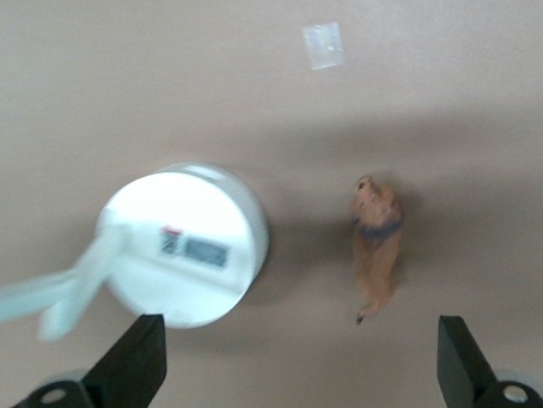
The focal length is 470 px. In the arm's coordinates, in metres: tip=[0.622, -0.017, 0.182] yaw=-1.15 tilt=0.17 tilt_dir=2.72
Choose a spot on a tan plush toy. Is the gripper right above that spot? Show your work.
Tan plush toy: pixel (378, 214)
Where the gripper would land: (350, 184)
Error right in the picture ≈ 0.023 m
Error up in the picture ≈ 0.003 m
Picture right, in the arm's axes = (cos(yaw), sin(yaw)) = (cos(-1.15), sin(-1.15)) = (0.408, -0.913)
Picture up, in the arm's axes = (-sin(yaw), cos(yaw)) = (0.913, 0.408)
Move = error right · picture right + error up · picture up = 0.023 · (0.408, -0.913) + 0.003 · (0.913, 0.408) = (0.012, -0.020) m
Target = tip + move = (0.622, -0.017) + (0.012, -0.020) = (0.634, -0.037) m
Distance to move = √(0.012² + (-0.020)²) = 0.023 m
Lined up (within 0.02 m)? 0.023 ≥ 0.02, so no
